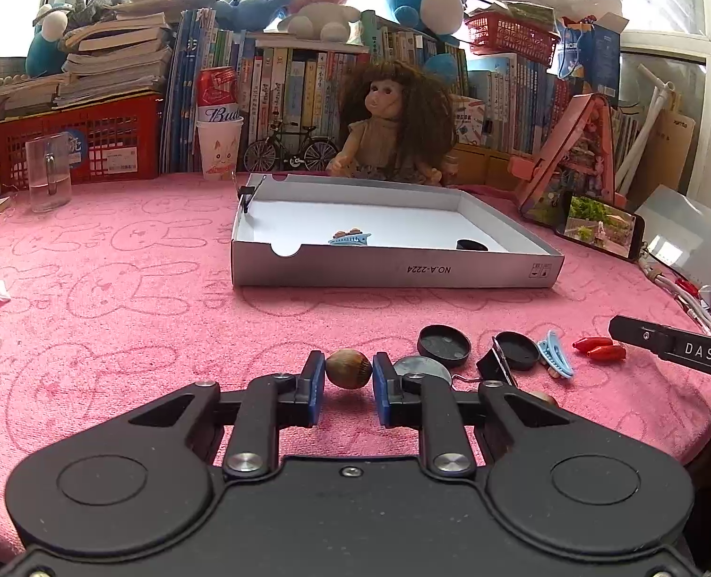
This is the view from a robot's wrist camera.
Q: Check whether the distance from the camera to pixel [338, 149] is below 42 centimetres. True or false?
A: False
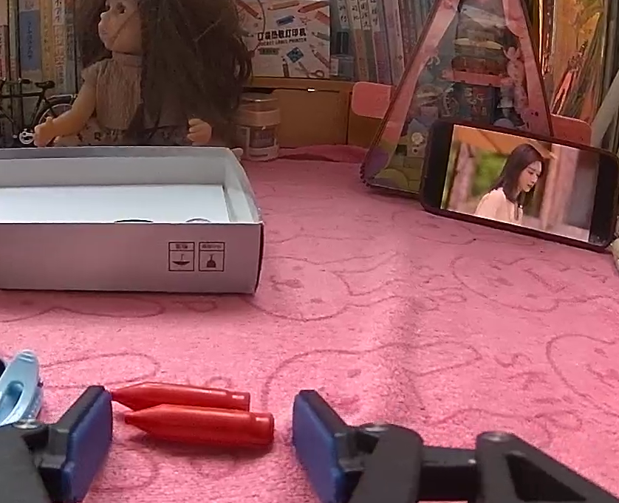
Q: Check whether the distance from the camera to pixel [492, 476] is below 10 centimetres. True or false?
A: True
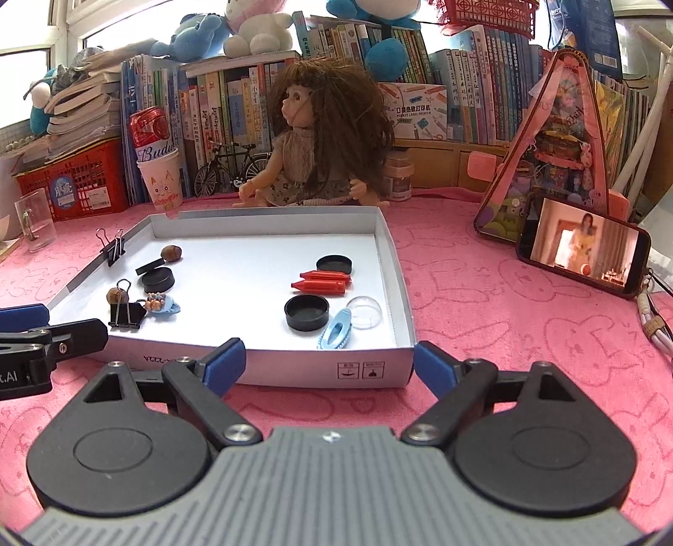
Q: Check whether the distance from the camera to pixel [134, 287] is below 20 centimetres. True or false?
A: False
